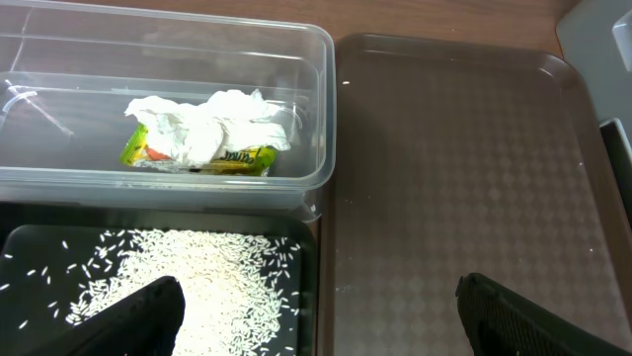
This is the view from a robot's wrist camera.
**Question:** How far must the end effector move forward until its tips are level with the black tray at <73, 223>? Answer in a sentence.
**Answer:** Moving straight along its axis, the tool tip reaches the level of the black tray at <73, 223> after 15.4 cm.

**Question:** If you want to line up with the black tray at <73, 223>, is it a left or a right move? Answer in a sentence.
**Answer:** To reach the black tray at <73, 223>, the hand has to go left.

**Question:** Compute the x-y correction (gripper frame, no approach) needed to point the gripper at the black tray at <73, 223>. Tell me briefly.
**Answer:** It's 20.9 cm to the left and 8.2 cm down.

